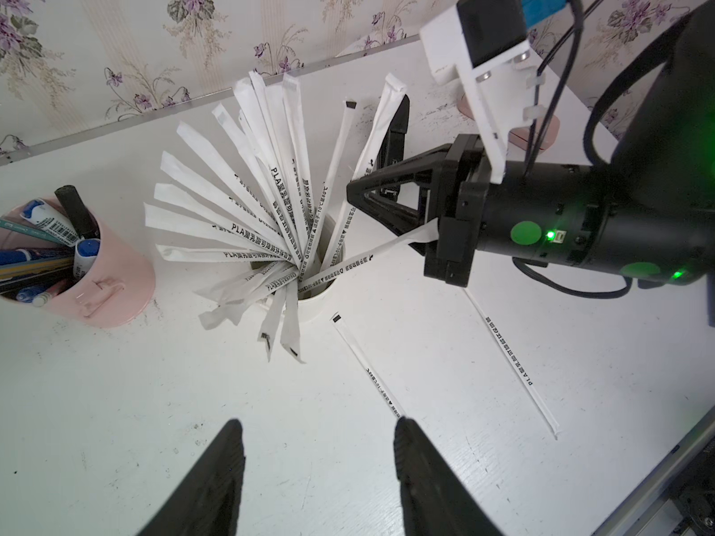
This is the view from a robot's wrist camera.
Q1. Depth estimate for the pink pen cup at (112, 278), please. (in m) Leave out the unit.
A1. 0.261

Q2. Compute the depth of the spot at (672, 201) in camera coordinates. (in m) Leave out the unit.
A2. 0.148

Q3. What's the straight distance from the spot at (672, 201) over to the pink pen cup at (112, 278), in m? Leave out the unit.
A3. 0.388

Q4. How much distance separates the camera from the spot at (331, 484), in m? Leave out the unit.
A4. 0.323

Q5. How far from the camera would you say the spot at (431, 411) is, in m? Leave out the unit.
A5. 0.371

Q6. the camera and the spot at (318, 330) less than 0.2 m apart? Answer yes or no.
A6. no

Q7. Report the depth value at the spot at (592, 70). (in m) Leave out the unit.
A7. 0.650

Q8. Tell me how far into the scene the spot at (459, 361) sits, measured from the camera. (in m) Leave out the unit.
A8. 0.398

